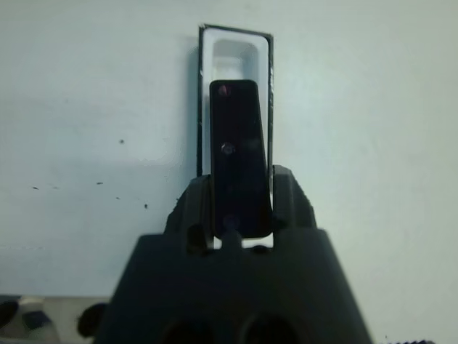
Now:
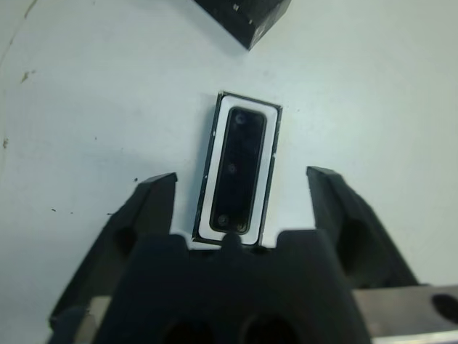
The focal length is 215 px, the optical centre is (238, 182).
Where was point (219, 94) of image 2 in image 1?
[200, 28]
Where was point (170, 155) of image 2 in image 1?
[157, 110]
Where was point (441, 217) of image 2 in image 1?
[444, 141]
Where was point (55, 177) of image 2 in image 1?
[32, 153]
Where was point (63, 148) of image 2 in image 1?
[34, 118]
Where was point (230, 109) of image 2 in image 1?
[214, 45]
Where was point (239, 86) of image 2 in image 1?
[219, 21]
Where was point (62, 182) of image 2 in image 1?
[42, 157]
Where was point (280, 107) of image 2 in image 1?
[270, 36]
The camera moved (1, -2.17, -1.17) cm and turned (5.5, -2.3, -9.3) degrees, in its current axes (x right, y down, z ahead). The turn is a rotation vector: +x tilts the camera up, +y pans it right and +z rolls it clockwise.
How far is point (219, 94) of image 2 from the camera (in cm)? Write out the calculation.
In image 1: (200, 28)
Lens distortion: small
Without the rotation = (200, 28) rotated by (-5.5, 2.3, 9.3) degrees = (233, 55)
Parallax in y = 55 - 94 = -39 px
Pixels from centre = 55 - 182 = -127 px
Depth = (focal length * move down - pixels from centre * move ahead) / parallax = (215 * (-2.17) - (-127) * (-1.17)) / (-39) = (-466.55 - 148.59) / (-39) = -615.14 / (-39) = 15.8 cm
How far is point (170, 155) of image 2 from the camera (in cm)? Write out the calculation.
In image 1: (157, 110)
Lens distortion: small
Without the rotation = (157, 110) rotated by (-5.5, 2.3, 9.3) degrees = (179, 122)
Parallax in y = 122 - 155 = -33 px
Pixels from centre = 122 - 182 = -60 px
Depth = (focal length * move down - pixels from centre * move ahead) / parallax = (215 * (-2.17) - (-60) * (-1.17)) / (-33) = (-466.55 - 70.2) / (-33) = -536.75 / (-33) = 16.3 cm
